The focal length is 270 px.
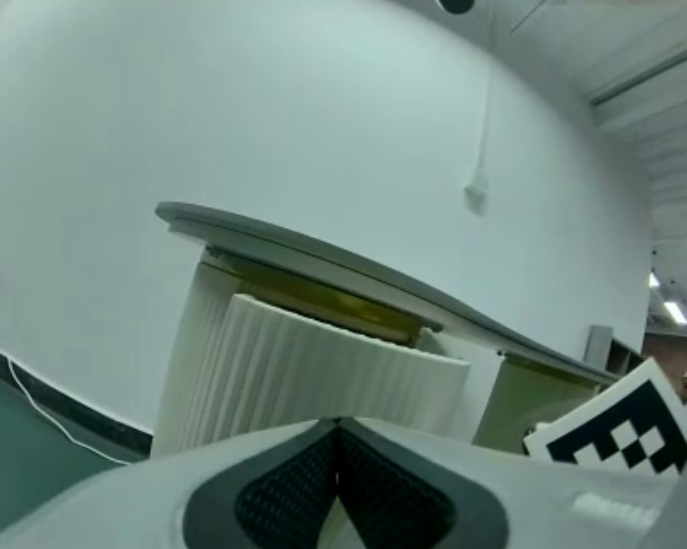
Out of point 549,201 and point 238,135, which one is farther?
point 549,201

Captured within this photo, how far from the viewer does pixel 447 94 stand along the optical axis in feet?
3.221

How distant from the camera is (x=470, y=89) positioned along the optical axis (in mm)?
1013

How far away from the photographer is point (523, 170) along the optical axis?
1.047m

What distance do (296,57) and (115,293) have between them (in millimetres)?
1051

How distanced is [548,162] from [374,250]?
1.058 m

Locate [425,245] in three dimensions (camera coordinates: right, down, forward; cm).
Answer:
(29.1, -10.5, 91.9)

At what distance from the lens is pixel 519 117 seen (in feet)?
3.506

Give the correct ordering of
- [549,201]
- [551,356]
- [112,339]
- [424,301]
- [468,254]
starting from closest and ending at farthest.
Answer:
[424,301] → [551,356] → [112,339] → [468,254] → [549,201]

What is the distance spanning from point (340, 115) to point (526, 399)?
3.457ft

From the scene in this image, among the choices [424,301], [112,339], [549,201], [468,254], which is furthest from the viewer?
[549,201]

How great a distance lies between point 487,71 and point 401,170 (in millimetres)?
818

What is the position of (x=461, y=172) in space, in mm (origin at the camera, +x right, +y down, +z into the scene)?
(460, -404, 968)

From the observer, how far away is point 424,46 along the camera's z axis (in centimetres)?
97.9

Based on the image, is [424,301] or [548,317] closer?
[424,301]

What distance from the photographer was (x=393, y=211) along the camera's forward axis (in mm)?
901

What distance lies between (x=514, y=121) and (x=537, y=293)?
0.819 m

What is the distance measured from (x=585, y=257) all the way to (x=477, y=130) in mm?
882

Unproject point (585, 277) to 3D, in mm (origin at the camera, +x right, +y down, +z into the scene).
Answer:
(1264, -1, 1116)

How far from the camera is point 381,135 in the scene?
2.979 ft

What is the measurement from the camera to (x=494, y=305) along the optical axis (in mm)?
973

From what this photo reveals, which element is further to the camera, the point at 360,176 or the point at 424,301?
the point at 360,176

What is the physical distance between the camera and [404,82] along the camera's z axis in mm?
943
